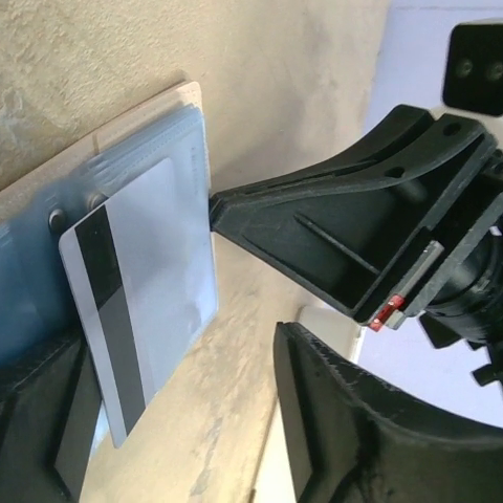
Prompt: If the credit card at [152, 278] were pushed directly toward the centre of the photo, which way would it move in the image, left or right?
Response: right

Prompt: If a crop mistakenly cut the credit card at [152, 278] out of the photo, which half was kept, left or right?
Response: right

